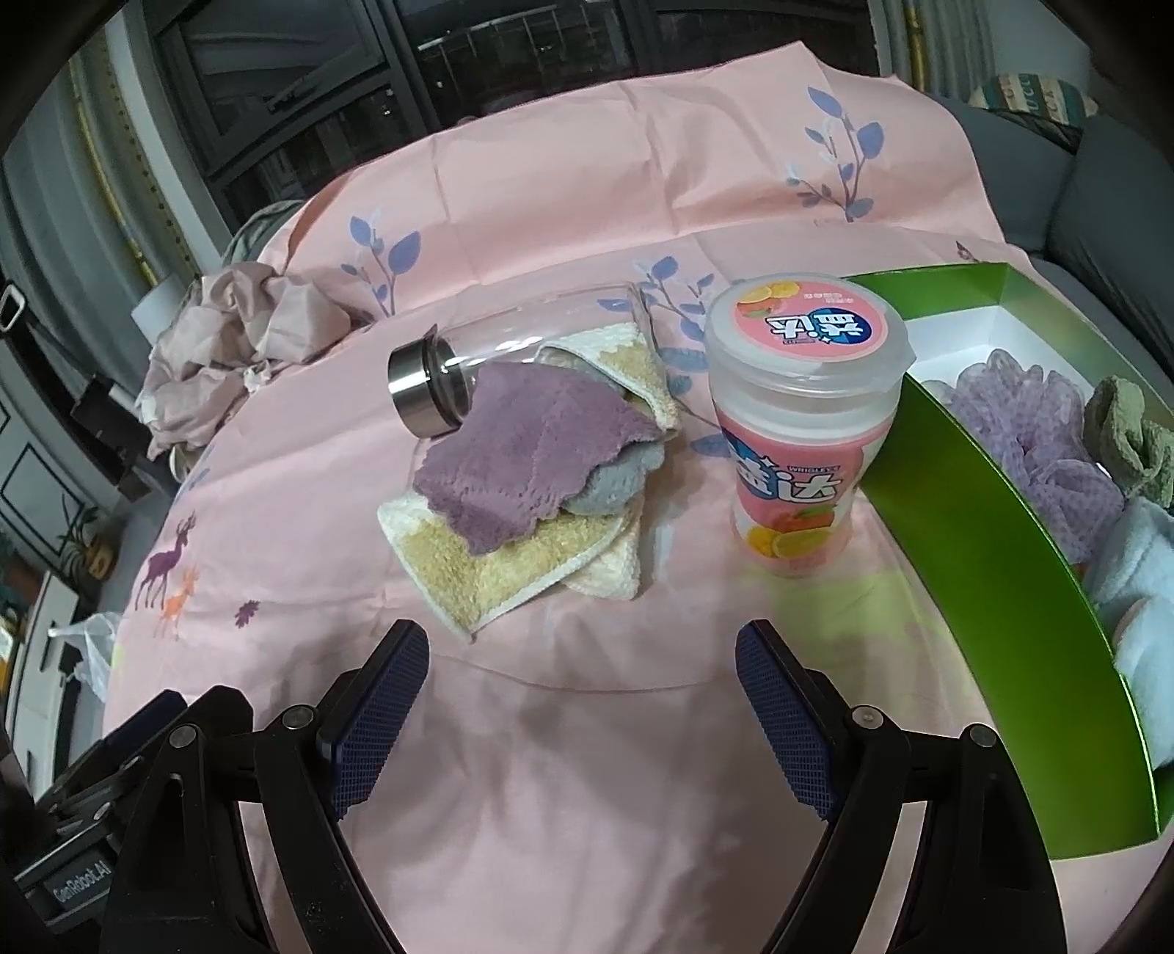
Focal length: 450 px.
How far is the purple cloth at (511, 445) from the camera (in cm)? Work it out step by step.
Physical span ≈ 8.8 cm
Edge pixels: (428, 504), (602, 381)
Span in pixels = sqrt((602 - 428)^2 + (504 - 381)^2) = 213 px
Depth = focal length * physical span / span in pixels = 450 * 8.8 / 213 = 18.6 cm
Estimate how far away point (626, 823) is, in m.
0.131
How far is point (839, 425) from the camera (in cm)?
10.8
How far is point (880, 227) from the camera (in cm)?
36.7
